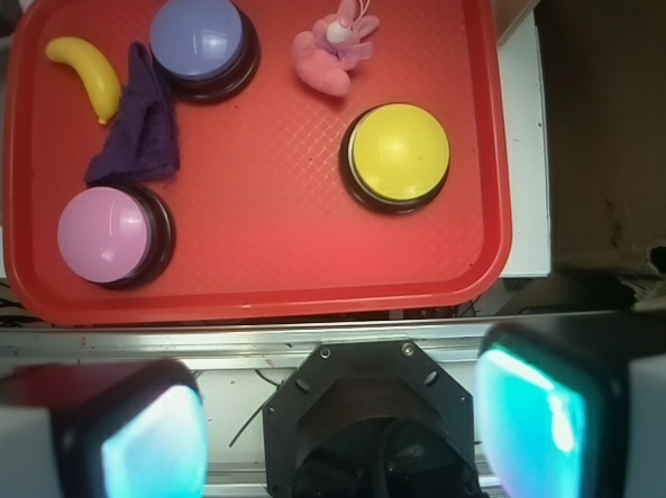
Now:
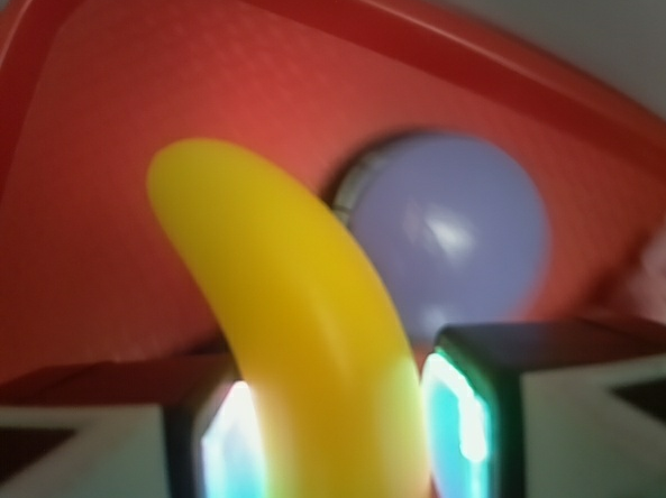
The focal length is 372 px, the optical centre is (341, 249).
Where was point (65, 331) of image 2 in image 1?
[80, 143]
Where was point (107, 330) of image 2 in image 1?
[97, 137]
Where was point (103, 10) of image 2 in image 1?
[67, 18]
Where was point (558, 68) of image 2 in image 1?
out of view
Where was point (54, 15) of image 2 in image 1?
[48, 26]
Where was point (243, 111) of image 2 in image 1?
[130, 31]
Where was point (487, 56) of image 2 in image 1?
out of view
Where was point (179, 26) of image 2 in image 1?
[97, 11]
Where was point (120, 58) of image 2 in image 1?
[78, 32]
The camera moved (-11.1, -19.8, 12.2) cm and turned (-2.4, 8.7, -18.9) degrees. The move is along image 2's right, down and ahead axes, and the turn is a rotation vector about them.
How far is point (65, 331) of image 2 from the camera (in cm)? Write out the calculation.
Match in image 1: (80, 143)
Lens distortion: too large to triangulate
Depth ≈ 12.8 cm
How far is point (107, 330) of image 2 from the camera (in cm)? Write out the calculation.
Match in image 1: (97, 137)
Lens distortion: too large to triangulate
Depth ≈ 13.1 cm
